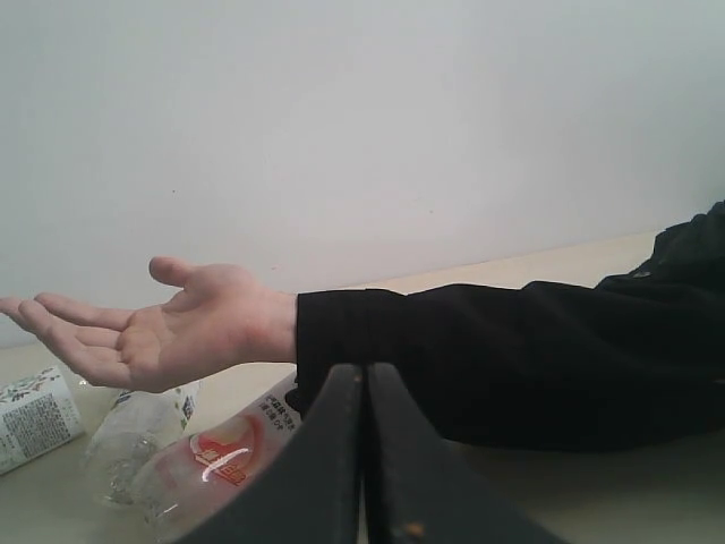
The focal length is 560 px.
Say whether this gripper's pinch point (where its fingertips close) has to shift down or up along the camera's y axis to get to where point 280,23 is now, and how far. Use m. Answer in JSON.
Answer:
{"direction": "up", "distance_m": 0.260}

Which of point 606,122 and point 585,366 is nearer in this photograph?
point 585,366

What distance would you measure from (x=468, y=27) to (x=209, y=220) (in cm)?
35.1

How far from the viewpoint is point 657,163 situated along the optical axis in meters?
0.670

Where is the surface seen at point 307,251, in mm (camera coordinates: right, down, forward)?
(-64, 2, 670)

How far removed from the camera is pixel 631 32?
59.9 centimetres

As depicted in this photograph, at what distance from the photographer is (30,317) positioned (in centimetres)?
32.4

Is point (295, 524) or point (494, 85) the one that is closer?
point (295, 524)

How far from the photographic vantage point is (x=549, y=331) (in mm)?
296

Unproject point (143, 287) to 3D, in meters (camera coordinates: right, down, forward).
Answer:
(-0.262, 0.045, 0.675)

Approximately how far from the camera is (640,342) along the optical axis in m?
0.293

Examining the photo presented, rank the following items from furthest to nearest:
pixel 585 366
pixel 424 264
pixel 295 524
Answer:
pixel 424 264 → pixel 585 366 → pixel 295 524

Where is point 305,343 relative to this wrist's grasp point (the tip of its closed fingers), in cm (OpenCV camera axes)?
(-3.2, 1.8, 18.4)

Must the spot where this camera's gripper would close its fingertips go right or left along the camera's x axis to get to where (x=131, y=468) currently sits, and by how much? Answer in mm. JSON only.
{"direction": "left", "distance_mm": 164}

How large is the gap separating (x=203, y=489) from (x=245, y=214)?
0.368m

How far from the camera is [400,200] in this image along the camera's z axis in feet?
2.141

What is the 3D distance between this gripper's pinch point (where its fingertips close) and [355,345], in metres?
0.184

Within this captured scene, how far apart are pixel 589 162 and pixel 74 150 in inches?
22.66

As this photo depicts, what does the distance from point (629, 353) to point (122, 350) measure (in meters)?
0.279

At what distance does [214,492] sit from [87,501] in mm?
161

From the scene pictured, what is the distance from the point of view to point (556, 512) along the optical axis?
33.8 centimetres

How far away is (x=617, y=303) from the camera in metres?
0.298

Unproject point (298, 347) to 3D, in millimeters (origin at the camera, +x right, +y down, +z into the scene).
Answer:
(-34, 53, 304)

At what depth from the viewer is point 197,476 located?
1.080 ft

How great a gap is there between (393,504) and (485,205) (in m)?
0.621

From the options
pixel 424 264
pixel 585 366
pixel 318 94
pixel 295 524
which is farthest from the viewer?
pixel 424 264

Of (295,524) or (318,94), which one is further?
(318,94)
